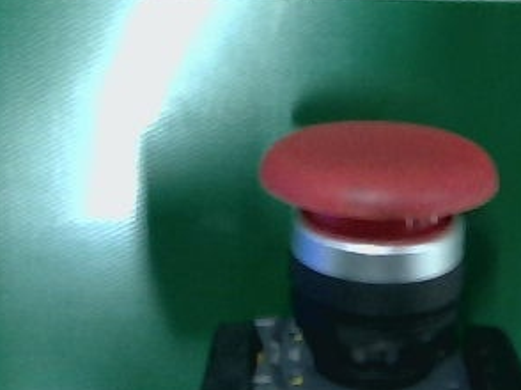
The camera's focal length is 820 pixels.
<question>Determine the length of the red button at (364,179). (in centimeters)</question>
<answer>3.9 centimeters.</answer>
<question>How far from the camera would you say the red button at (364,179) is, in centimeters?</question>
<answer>12.9 centimeters.</answer>
